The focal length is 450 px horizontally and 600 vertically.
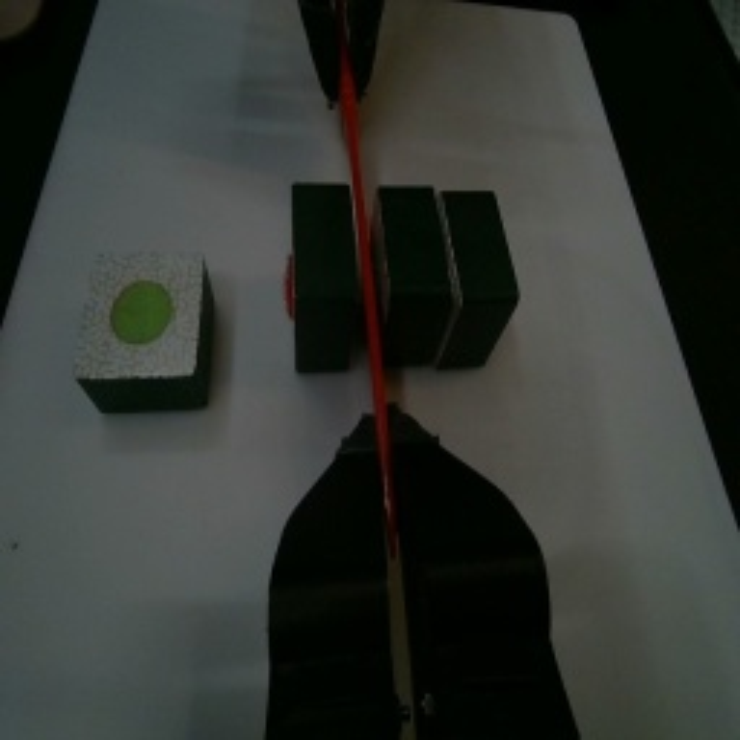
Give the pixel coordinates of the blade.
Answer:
(368,247)

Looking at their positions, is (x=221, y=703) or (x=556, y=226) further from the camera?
(x=556, y=226)

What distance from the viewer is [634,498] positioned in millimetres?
143

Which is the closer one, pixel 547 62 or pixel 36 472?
pixel 36 472

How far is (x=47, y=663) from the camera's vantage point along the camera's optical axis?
0.12m

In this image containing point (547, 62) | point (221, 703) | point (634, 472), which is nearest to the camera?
point (221, 703)

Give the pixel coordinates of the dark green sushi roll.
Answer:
[403, 281]

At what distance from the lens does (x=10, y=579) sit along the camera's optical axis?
11.9 cm

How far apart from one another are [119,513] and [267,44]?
0.534 feet

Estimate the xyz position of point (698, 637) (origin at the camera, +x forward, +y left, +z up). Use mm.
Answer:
(130, -96, -59)

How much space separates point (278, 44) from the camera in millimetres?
203

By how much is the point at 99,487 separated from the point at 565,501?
141mm

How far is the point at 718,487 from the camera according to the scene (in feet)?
0.49

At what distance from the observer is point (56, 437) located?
132mm

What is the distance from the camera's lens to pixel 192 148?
0.577 ft

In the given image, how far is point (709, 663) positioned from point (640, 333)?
0.08 meters

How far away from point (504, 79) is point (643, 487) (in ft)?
0.50

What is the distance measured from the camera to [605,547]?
13.6cm

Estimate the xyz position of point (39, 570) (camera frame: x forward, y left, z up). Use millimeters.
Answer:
(120, 91, -41)
